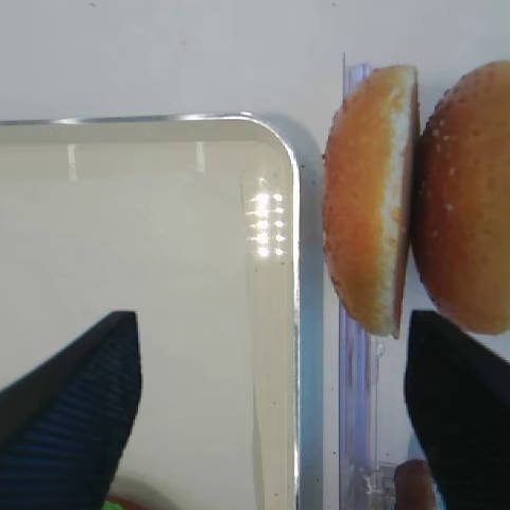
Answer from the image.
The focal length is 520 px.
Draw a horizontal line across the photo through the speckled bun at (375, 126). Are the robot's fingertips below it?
Yes.
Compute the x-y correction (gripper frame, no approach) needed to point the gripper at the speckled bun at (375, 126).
30 mm to the right; 44 mm up.
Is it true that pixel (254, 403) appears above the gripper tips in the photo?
No.
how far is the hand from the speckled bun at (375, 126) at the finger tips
69 mm.
